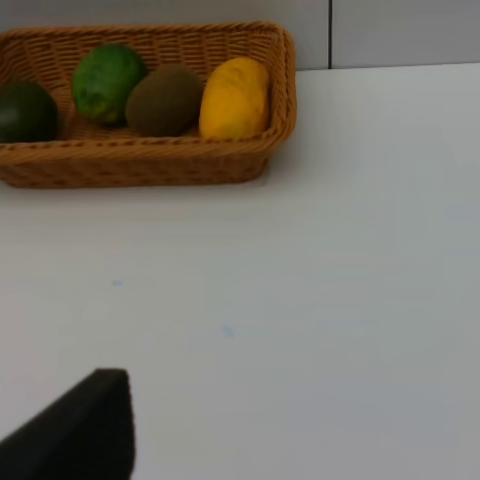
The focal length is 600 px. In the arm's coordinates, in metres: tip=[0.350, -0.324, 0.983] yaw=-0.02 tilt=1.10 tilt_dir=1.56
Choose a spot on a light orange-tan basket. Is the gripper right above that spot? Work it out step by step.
Light orange-tan basket: at (135, 164)
Spot straight below the gripper: below the picture
Offset right in the picture ≈ -0.154 m
Offset up in the picture ≈ 0.319 m
Picture right, in the arm's axes = (cos(yaw), sin(yaw)) = (cos(-0.02), sin(-0.02)) = (1.000, -0.020)
Picture up, in the arm's axes = (-sin(yaw), cos(yaw)) = (0.020, 1.000)
Move = offset right * picture right + offset up * picture up = -0.154 * (1.000, -0.020) + 0.319 * (0.020, 1.000) = (-0.148, 0.322) m
Target = tip + move = (0.350, -0.324) + (-0.148, 0.322) = (0.202, -0.002) m
Distance to move = sqrt((-0.148)^2 + 0.322^2) = 0.354 m
Lined up (within 0.02 m)? 0.354 >= 0.02, so no
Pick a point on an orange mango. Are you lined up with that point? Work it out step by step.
Orange mango: at (235, 96)
Spot straight below the gripper: below the picture
Offset right in the picture ≈ -0.074 m
Offset up in the picture ≈ 0.376 m
Picture right, in the arm's axes = (cos(yaw), sin(yaw)) = (cos(-0.02), sin(-0.02)) = (1.000, -0.020)
Picture up, in the arm's axes = (-sin(yaw), cos(yaw)) = (0.020, 1.000)
Move = offset right * picture right + offset up * picture up = -0.074 * (1.000, -0.020) + 0.376 * (0.020, 1.000) = (-0.066, 0.377) m
Target = tip + move = (0.350, -0.324) + (-0.066, 0.377) = (0.284, 0.053) m
Distance to move = sqrt((-0.066)^2 + 0.377^2) = 0.383 m
Lined up (within 0.02 m)? 0.383 >= 0.02, so no
